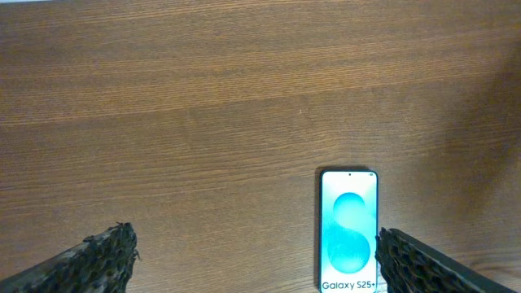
- The phone located at (348, 186): nearer than 5 inches to the end effector's fingertips?
a. Yes
b. No
- b
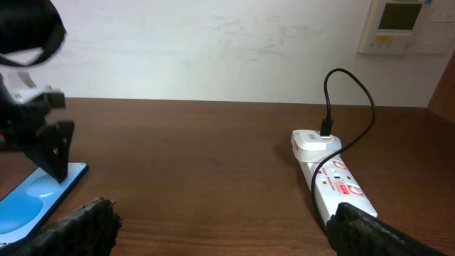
- The black plug located at (328, 121): nearer than 20 inches to the end effector's fingertips?
a. No
b. Yes
- b
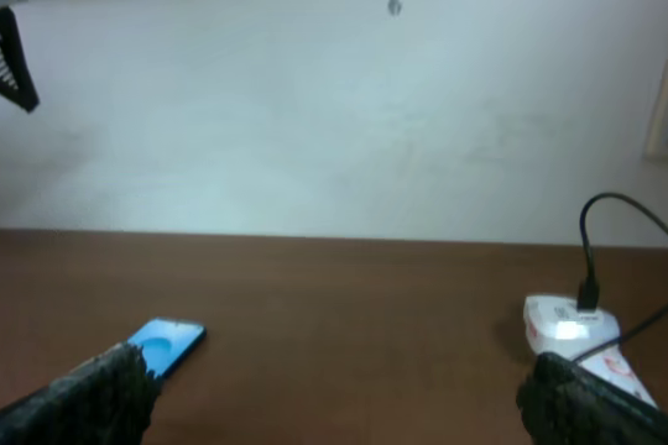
- The phone located at (167, 339): nearer than 10 inches to the end effector's fingertips?
a. No
b. Yes
- a
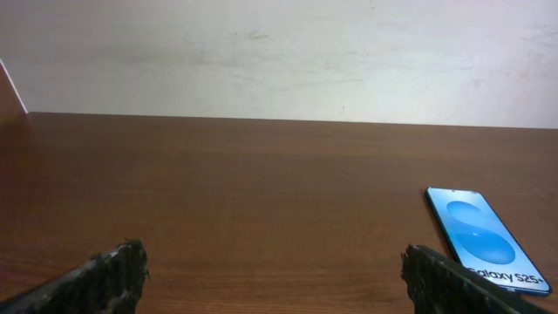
- The phone located at (485, 248): nearer than 30 inches to the end effector's fingertips?
a. No
b. Yes
- b
